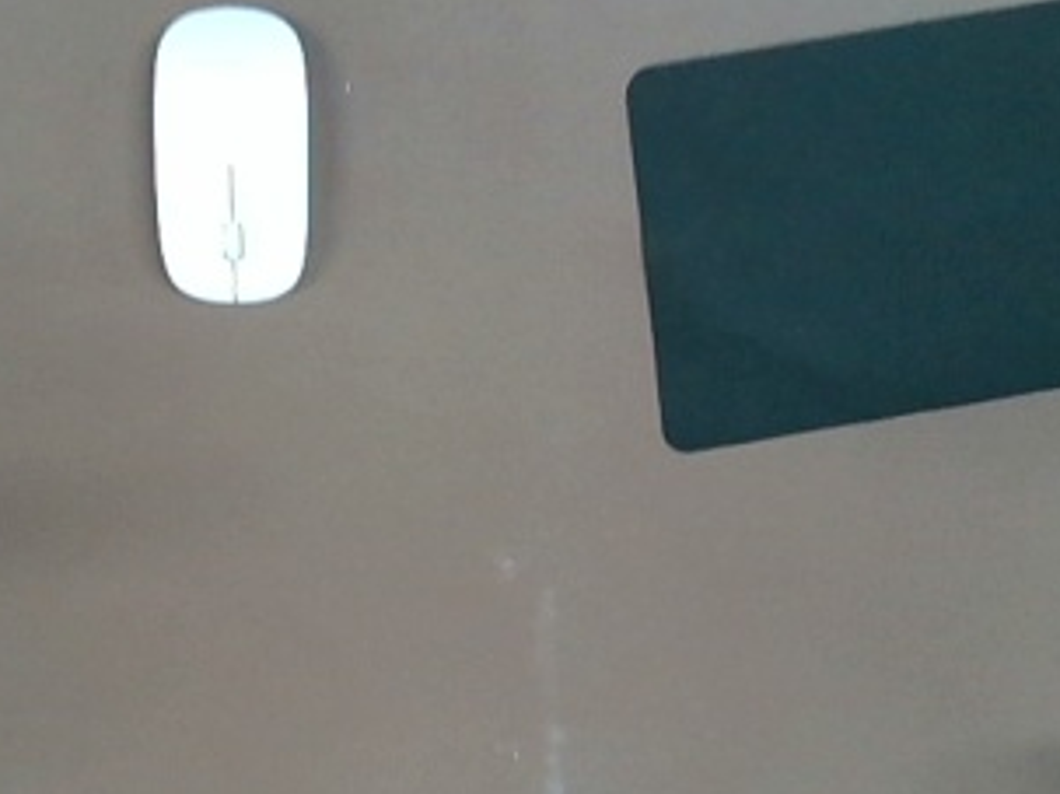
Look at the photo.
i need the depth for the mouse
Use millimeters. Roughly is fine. 511
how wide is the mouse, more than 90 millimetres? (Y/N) N
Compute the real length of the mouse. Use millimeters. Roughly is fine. 111
